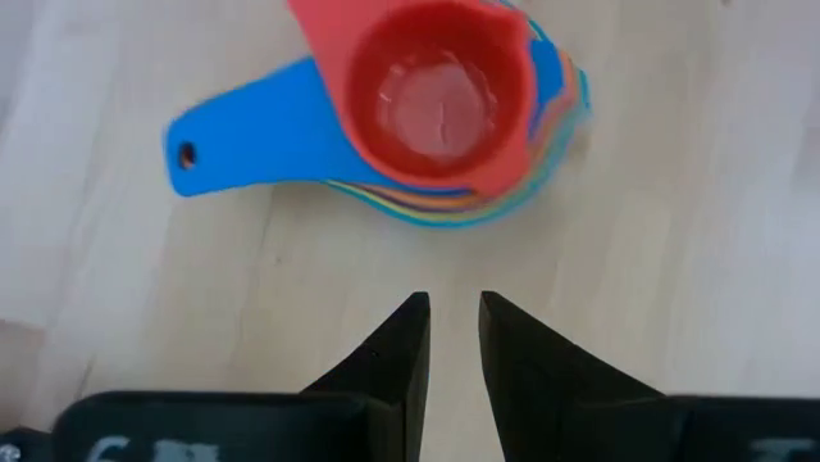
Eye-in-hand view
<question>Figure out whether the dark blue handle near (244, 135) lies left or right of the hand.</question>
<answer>left</answer>
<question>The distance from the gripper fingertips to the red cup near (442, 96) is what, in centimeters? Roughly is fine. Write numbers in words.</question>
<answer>eight centimetres</answer>
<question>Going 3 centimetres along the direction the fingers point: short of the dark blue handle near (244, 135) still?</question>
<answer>yep</answer>
